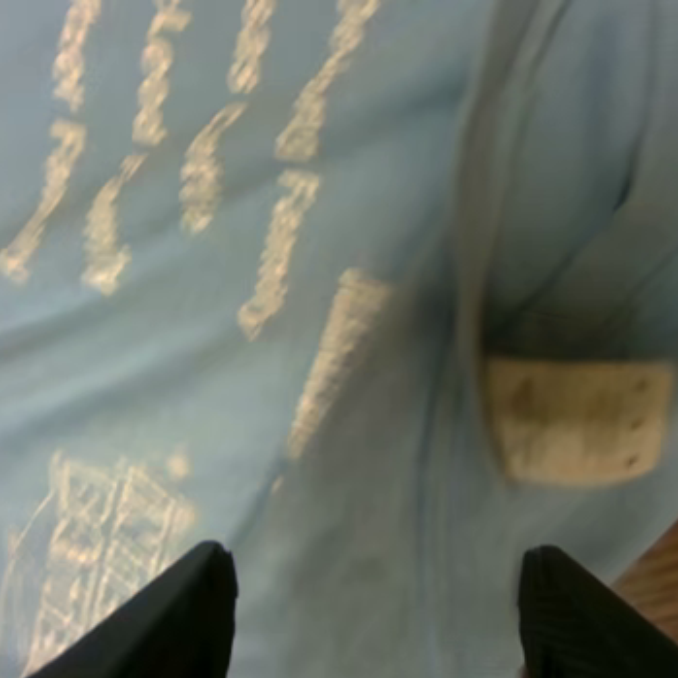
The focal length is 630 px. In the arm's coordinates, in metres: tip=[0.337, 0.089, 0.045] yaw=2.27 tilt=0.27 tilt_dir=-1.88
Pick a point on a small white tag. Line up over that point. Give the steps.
Small white tag: at (577, 410)
Where the gripper would land: (409, 452)
Gap right in the picture ~ 0.037 m
Gap up in the picture ~ 0.013 m
Picture right, in the arm's axes = (cos(yaw), sin(yaw)) = (cos(2.27), sin(2.27)) = (-0.644, 0.765)
Picture up, in the arm's axes = (-sin(yaw), cos(yaw)) = (-0.765, -0.644)
Move = gap right * picture right + gap up * picture up = 0.037 * (-0.644, 0.765) + 0.013 * (-0.765, -0.644) = (-0.034, 0.020) m
Goal = tip + move = (0.337, 0.089) + (-0.034, 0.020) = (0.303, 0.109) m
Length of the move = sqrt((-0.034)**2 + 0.020**2) = 0.039 m
Lined up to begin with (within 0.02 m)? 0.039 >= 0.02, so no
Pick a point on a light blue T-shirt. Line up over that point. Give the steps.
Light blue T-shirt: at (171, 230)
Where the gripper would land: (409, 452)
Gap right in the picture ~ -0.057 m
Gap up in the picture ~ 0.050 m
Picture right, in the arm's axes = (cos(yaw), sin(yaw)) = (cos(2.27), sin(2.27)) = (-0.644, 0.765)
Picture up, in the arm's axes = (-sin(yaw), cos(yaw)) = (-0.765, -0.644)
Move = gap right * picture right + gap up * picture up = -0.057 * (-0.644, 0.765) + 0.050 * (-0.765, -0.644) = (-0.002, -0.076) m
Goal = tip + move = (0.337, 0.089) + (-0.002, -0.076) = (0.335, 0.013) m
Length of the move = sqrt((-0.002)**2 + (-0.076)**2) = 0.076 m
Lined up to begin with (within 0.02 m)? 0.076 >= 0.02, so no
